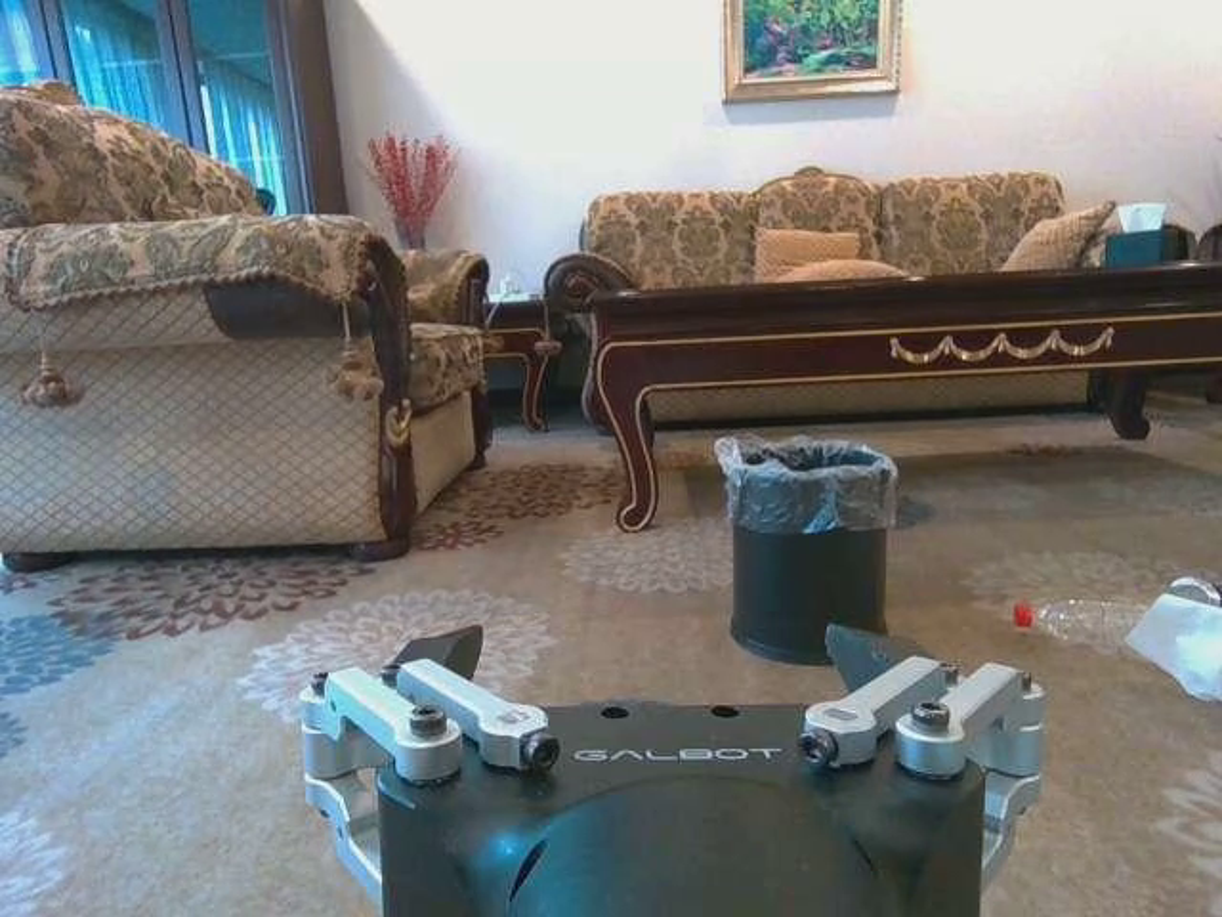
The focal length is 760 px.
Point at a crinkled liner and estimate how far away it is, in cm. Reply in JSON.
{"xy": [799, 486], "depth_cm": 97.0}
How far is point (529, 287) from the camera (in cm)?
360.3
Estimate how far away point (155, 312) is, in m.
1.28
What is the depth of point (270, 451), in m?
1.46
